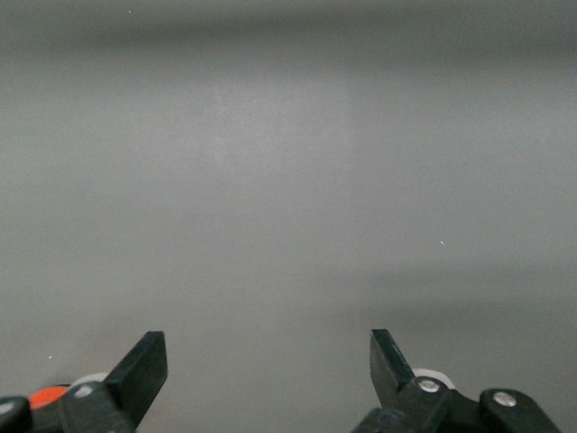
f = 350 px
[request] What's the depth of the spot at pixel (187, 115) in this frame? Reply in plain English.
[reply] Its depth is about 57.5 cm.
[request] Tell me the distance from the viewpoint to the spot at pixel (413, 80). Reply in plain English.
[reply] Roughly 53.5 cm from the viewpoint.
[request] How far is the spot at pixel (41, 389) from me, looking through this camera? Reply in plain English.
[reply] Close to 64.8 cm.
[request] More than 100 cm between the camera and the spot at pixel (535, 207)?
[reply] No
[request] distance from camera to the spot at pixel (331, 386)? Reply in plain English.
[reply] Roughly 59.3 cm.
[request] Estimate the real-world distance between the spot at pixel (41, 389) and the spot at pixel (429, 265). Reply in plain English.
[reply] Around 73.5 cm, point to point.
